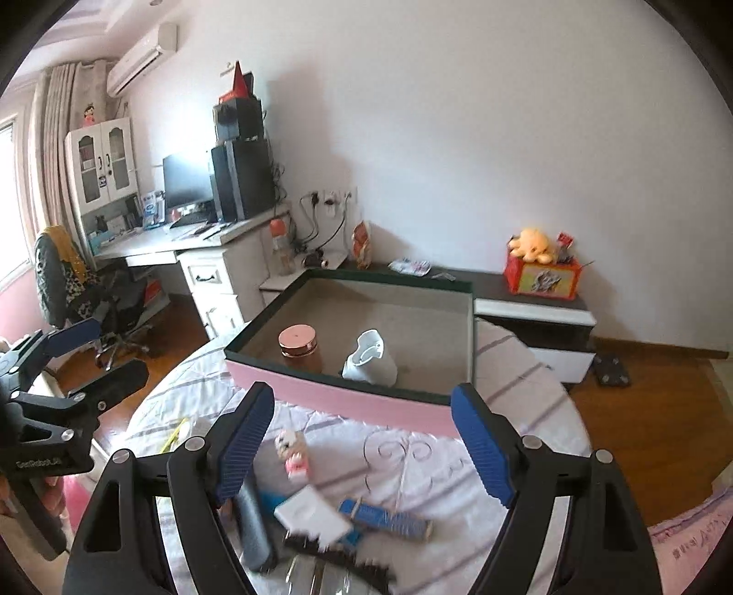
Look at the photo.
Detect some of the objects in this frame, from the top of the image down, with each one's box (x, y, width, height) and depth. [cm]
1. black computer tower: [211, 139, 64, 82], 106.9 cm
2. computer monitor: [163, 151, 51, 60], 124.5 cm
3. orange plush toy: [508, 228, 46, 37], 95.9 cm
4. red box: [504, 251, 78, 49], 97.6 cm
5. pink open box: [225, 270, 249, 167], 40.8 cm
6. copper lidded jar: [279, 325, 44, 48], 31.3 cm
7. small pink figurine: [274, 430, 36, 54], 21.9 cm

